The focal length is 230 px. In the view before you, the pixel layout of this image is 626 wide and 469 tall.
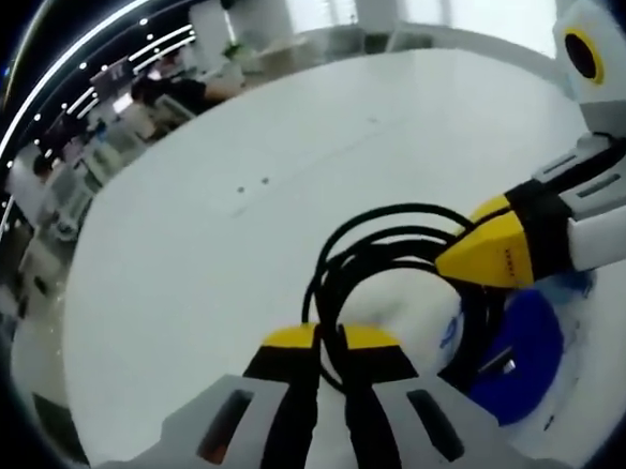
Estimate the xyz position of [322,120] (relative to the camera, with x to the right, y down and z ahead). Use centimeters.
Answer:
(1.4, -19.6, 35.7)

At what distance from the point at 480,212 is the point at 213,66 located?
534.3 cm

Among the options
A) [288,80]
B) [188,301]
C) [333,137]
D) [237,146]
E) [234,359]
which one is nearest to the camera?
[234,359]

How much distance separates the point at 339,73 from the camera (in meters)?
0.593

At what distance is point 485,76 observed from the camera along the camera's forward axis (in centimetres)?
47.3

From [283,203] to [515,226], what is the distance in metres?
0.213

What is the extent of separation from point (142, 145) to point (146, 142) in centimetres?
4.3

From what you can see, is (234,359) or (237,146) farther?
(237,146)

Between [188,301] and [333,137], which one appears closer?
[188,301]

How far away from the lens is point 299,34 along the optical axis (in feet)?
9.007

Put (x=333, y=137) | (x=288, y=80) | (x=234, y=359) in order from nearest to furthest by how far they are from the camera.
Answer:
(x=234, y=359)
(x=333, y=137)
(x=288, y=80)

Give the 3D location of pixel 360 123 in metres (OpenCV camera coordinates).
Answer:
(0.074, -0.175, 0.324)

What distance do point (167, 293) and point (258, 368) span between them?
192 millimetres

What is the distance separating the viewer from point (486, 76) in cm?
47.4

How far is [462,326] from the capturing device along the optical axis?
123 mm

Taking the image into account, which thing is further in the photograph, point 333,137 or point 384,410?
point 333,137

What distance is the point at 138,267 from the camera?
23.8 cm

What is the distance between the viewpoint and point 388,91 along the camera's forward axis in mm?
408

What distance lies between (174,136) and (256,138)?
16.54 inches

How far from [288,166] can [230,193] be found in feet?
0.272

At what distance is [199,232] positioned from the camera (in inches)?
9.69

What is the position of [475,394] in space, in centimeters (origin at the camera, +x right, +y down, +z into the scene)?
(9.9, 10.3, 8.7)

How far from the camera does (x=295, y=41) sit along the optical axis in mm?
2217
